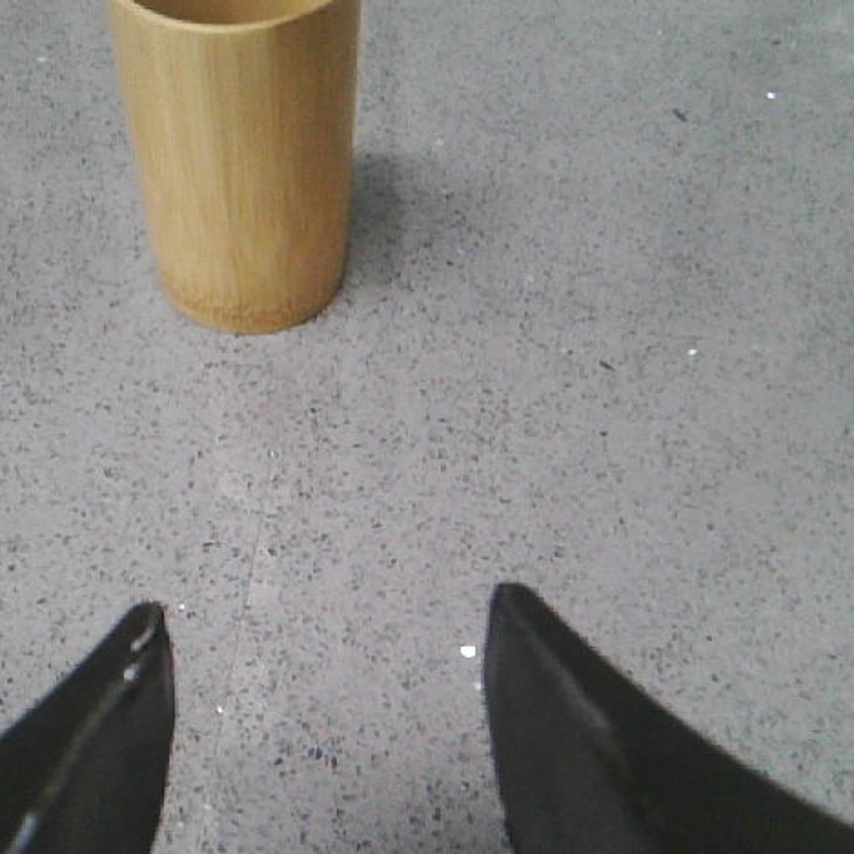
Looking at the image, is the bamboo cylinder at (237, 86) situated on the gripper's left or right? left
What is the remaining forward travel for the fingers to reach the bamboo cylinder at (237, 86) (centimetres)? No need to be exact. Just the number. 18
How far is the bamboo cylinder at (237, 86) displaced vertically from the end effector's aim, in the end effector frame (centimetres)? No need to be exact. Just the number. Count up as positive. +7
